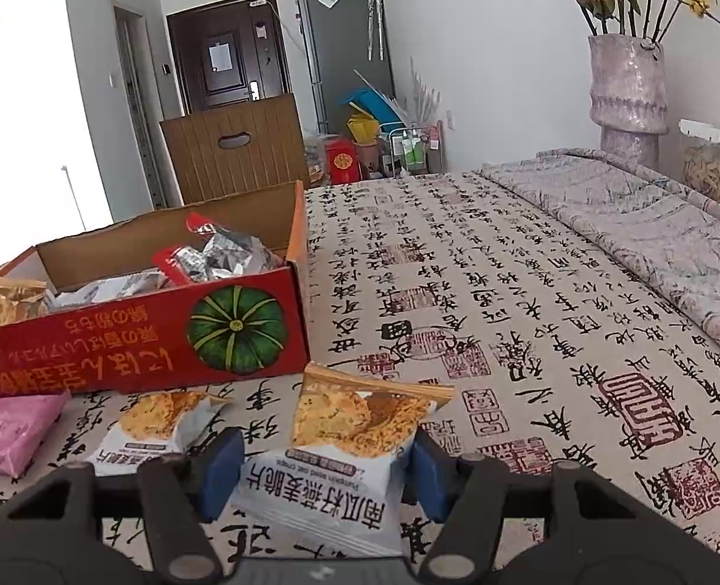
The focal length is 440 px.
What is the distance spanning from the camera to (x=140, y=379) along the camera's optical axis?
24.9cm

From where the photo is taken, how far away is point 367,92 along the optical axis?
2.497m

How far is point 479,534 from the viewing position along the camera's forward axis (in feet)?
0.205

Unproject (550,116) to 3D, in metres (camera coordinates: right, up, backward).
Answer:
(0.495, 0.461, -1.007)

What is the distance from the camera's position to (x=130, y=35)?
3142 mm

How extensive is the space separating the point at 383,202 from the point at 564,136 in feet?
2.188

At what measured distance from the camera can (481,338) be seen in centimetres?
27.3

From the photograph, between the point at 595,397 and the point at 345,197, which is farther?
the point at 345,197

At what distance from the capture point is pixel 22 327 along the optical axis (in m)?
0.219

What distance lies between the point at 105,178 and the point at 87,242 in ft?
8.334

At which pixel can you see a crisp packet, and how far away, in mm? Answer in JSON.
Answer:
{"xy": [352, 439], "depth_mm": 125}

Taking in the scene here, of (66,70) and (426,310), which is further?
(66,70)

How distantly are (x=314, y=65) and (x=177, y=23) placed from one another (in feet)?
7.663

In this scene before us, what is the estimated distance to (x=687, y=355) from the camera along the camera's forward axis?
0.227 m

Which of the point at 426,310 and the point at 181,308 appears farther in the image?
the point at 426,310

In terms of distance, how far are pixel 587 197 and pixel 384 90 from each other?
2.640m

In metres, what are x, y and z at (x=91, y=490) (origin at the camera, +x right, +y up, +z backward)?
(-0.052, -0.038, -0.068)

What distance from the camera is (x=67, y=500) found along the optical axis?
0.062m
